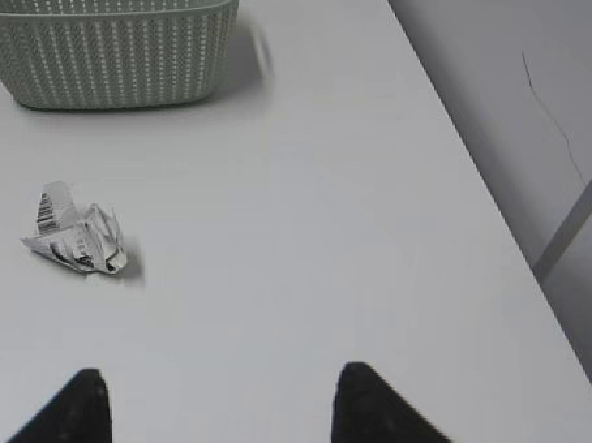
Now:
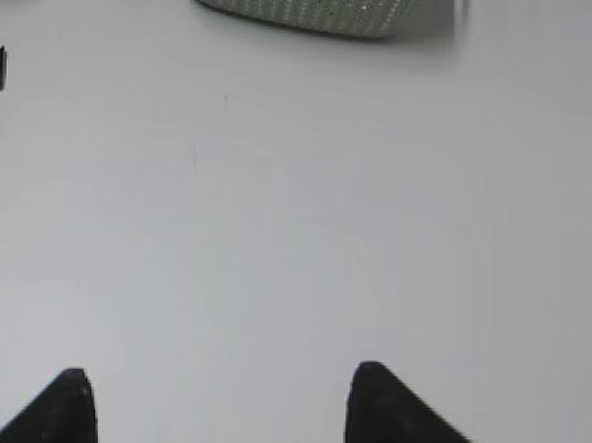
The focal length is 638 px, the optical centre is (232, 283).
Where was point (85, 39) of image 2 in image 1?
out of view
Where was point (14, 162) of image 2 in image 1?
out of view
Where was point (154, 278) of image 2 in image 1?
[39, 365]
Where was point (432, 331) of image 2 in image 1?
[310, 338]
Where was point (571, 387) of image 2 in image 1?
[442, 352]
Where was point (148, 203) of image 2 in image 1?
[18, 298]
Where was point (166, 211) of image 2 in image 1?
[37, 301]
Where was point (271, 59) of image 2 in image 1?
[106, 140]
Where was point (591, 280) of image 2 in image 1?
[433, 256]
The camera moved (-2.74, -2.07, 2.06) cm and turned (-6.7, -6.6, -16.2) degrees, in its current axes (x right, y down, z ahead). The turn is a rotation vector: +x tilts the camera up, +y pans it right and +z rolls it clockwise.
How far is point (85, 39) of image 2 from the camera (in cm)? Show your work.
In image 1: out of view, so can't triangulate
Depth by eye ≈ 46.5 cm
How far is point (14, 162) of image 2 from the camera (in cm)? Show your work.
In image 1: out of view, so can't triangulate
Depth by eye ≈ 40.6 cm
